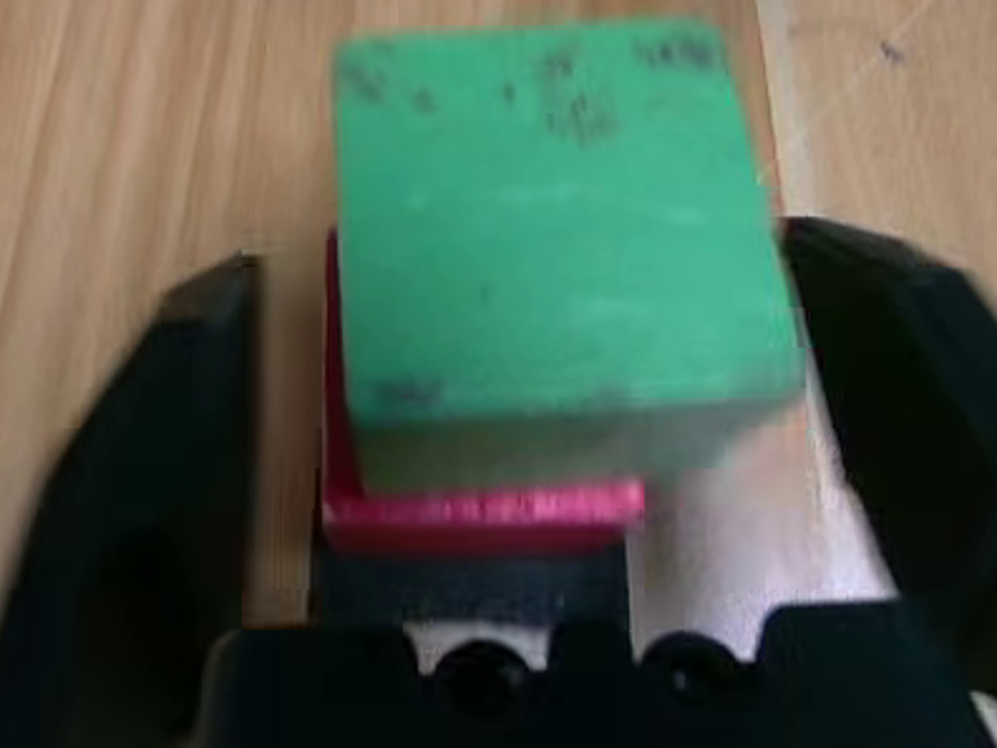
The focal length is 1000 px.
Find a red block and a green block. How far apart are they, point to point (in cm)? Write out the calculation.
Red block: at (482, 502), depth ≈ 12.1 cm
Green block: at (555, 230), depth ≈ 10.6 cm
Difference across the image ≈ 3.4 cm
Depth difference = 12.1 - 10.6 = 1.5 cm
Distance = sqrt(difference across the image^2 + depth difference^2) = sqrt(3.4^2 + 1.5^2) = 3.7 cm
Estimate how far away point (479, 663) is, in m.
0.06
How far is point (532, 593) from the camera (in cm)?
14.6
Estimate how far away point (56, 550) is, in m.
0.07
